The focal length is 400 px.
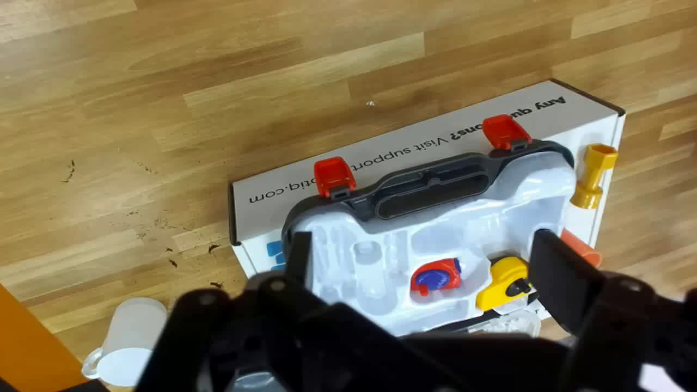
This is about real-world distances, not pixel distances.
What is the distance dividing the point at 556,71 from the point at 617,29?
8.8cm

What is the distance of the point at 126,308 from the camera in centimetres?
53.2

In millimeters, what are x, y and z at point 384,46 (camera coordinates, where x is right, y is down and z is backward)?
(39, -165, -433)

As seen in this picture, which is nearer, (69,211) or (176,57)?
(176,57)

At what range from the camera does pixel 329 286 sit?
1.334 ft

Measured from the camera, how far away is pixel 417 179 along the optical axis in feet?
1.181

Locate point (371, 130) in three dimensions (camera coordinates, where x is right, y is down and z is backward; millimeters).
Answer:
(27, -82, -490)

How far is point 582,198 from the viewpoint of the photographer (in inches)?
17.41

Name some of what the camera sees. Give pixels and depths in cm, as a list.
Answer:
- yellow tape-measure-like toy [503, 283]: 44.3 cm
- open case [435, 191]: 37.0 cm

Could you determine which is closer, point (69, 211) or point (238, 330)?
point (238, 330)

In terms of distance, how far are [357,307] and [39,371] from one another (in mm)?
1522

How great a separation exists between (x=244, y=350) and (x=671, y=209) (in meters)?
0.900

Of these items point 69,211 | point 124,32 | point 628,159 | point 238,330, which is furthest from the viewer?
point 628,159

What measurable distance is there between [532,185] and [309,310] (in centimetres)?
31.8

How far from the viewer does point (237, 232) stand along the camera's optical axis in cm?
40.0

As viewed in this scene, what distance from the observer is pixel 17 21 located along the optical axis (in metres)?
0.342

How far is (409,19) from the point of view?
0.424 meters

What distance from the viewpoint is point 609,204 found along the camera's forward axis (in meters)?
0.696
